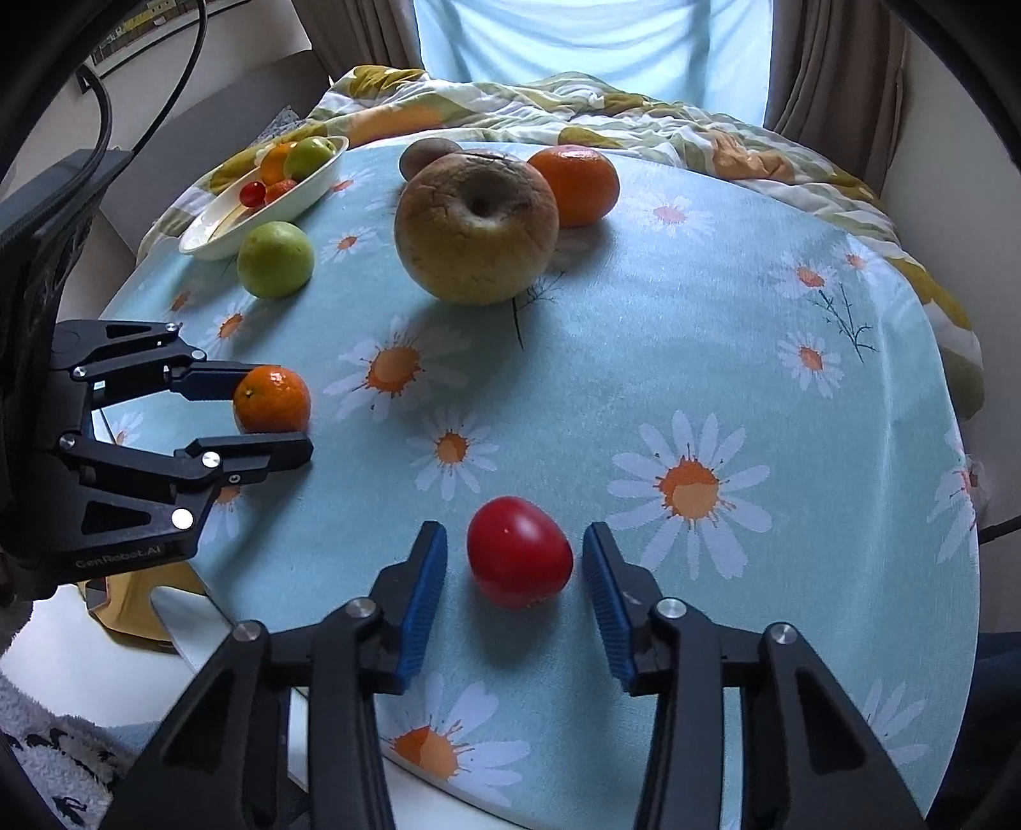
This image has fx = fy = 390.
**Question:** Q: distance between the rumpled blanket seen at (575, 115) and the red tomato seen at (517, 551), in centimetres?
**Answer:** 110.1 centimetres

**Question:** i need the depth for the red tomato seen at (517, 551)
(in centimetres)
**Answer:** 10.2 centimetres

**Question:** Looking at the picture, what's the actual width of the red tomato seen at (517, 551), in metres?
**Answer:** 0.028 metres

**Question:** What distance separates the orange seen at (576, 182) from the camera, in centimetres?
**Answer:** 17.3 centimetres

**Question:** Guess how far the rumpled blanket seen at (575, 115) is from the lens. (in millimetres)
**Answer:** 761 millimetres

